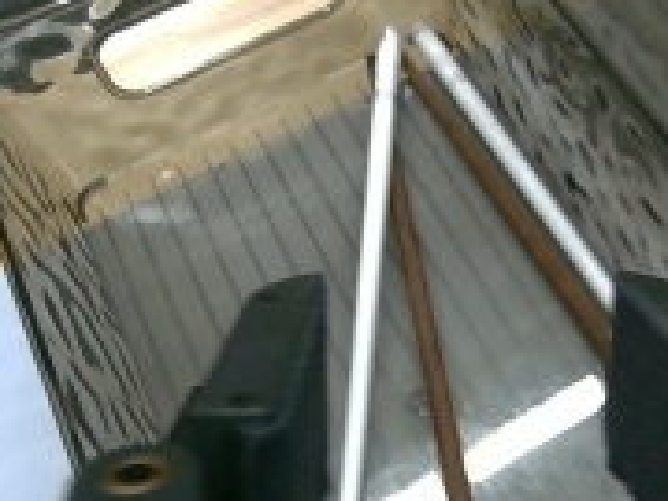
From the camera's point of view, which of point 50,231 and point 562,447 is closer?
point 562,447

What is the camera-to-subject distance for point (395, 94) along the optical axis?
27.9 centimetres

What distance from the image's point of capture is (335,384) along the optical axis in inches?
9.70

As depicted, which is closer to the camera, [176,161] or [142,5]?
[142,5]

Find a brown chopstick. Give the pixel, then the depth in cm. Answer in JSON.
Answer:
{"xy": [428, 324], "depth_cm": 24.7}

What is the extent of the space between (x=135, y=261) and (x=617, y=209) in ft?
0.516

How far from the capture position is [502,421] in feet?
0.762

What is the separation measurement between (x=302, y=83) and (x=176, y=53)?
1.86 inches

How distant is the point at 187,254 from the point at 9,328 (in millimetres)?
63

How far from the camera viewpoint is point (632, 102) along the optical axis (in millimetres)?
194

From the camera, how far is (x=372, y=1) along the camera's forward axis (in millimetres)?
278

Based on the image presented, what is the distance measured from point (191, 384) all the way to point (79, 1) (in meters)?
0.117

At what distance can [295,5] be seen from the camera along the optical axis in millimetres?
269

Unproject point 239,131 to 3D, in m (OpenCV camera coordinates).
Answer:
(-0.033, -0.042, 0.295)

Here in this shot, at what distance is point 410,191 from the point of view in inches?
10.73

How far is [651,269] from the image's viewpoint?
0.727 feet

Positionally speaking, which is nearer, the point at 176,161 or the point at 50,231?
the point at 50,231

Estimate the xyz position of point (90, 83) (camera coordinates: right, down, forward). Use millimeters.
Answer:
(-76, -52, 263)
